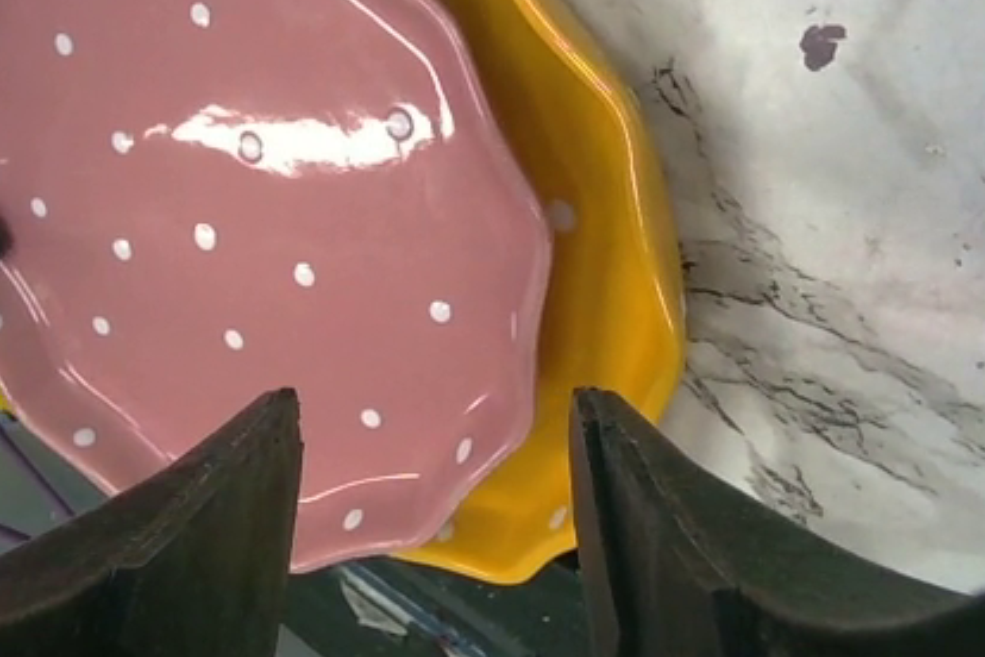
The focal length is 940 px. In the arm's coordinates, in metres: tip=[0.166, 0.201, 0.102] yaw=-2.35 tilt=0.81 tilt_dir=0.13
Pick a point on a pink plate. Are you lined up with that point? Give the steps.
Pink plate: pixel (227, 136)
Where the gripper would land, going straight down: (663, 275)
Error right in the image ~ -0.122 m
Error up in the image ~ 0.016 m
Image right, in the arm's axes = (cos(yaw), sin(yaw)) = (cos(-2.35), sin(-2.35)) = (-0.703, -0.711)
Image up, in the arm's axes = (-sin(yaw), cos(yaw)) = (0.711, -0.703)
Move = error right * image right + error up * image up = -0.122 * (-0.703, -0.711) + 0.016 * (0.711, -0.703) = (0.097, 0.075) m
New position = tip + move = (0.166, 0.201) + (0.097, 0.075) = (0.263, 0.276) m
Length of the move = sqrt(0.097**2 + 0.075**2) = 0.123 m
Lined up (within 0.02 m)? 0.123 >= 0.02, so no
